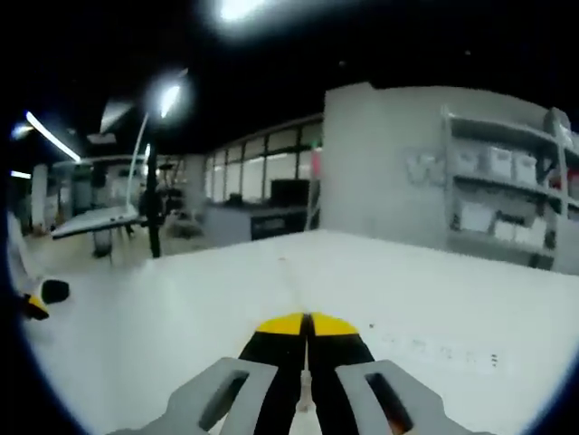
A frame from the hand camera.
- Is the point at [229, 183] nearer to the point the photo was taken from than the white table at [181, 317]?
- No
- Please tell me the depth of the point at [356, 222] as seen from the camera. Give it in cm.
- It's roughly 263.7 cm from the lens.
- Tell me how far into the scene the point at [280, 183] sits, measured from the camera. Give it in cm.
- Around 299.5 cm.
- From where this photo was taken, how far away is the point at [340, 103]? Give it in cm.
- About 247.1 cm from the camera.
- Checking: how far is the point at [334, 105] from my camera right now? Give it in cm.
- That's 252.5 cm.
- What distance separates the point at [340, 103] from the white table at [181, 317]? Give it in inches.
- approx 122.2 in
